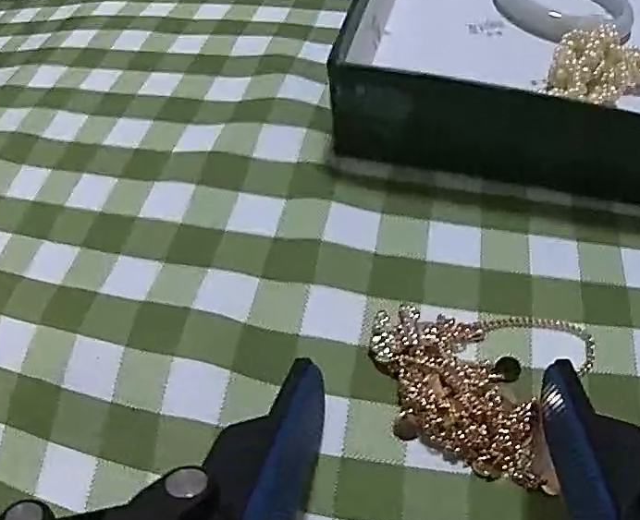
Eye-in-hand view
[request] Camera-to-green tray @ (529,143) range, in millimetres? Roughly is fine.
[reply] About 153 millimeters.
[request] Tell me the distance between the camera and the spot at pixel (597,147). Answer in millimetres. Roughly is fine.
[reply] About 147 millimeters.
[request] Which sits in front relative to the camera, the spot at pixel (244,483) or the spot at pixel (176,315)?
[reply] Going with the spot at pixel (244,483).
